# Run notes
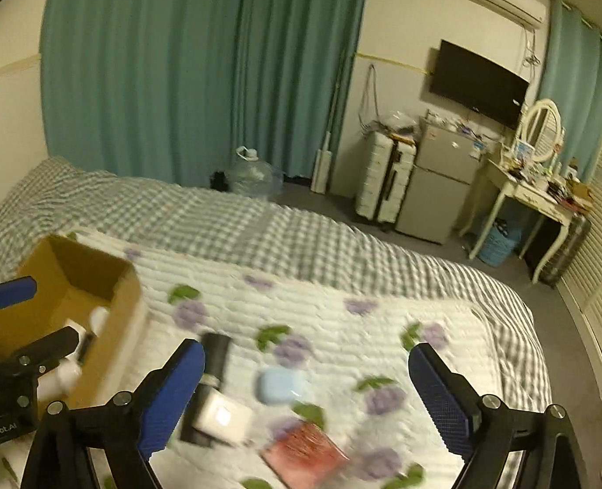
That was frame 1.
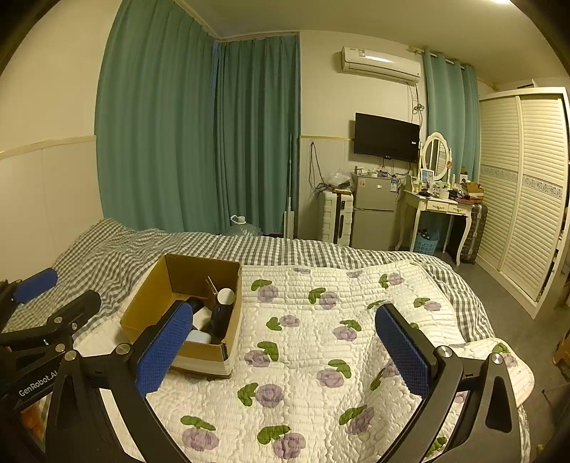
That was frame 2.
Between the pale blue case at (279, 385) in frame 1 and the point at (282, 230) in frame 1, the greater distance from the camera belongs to the point at (282, 230) in frame 1.
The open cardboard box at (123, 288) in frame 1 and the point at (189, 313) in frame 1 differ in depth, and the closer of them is the open cardboard box at (123, 288) in frame 1.
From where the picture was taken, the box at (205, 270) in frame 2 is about 18.5 inches away.
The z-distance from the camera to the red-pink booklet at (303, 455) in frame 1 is 8.9 inches.
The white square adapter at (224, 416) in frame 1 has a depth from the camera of 9.2 inches.
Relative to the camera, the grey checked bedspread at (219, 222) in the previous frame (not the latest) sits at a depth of 18.2 inches.
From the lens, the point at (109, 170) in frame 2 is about 34.3 inches away.
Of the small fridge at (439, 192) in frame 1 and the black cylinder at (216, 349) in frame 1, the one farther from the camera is the small fridge.
